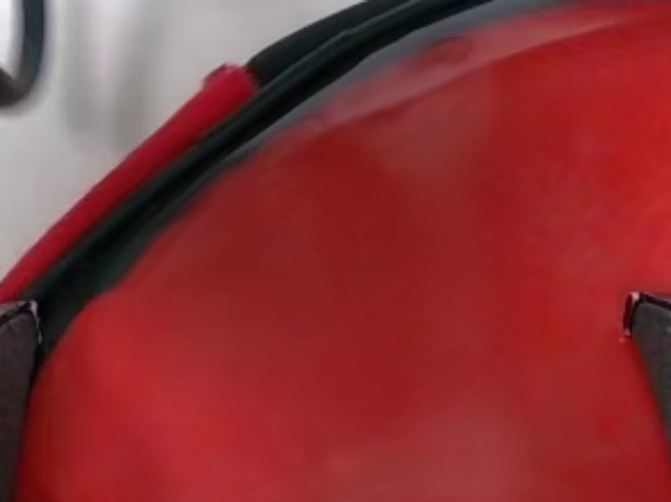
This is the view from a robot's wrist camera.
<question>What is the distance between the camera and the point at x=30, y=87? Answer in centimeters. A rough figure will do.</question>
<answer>13</answer>
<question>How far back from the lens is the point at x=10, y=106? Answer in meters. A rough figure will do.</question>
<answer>0.13</answer>
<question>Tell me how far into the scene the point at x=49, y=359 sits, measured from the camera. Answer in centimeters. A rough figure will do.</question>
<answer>9</answer>
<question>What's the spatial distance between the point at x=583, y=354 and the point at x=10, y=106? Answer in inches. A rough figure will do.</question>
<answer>3</answer>
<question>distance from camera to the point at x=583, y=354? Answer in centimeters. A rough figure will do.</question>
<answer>10</answer>
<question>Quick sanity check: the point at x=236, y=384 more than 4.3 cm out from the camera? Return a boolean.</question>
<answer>true</answer>
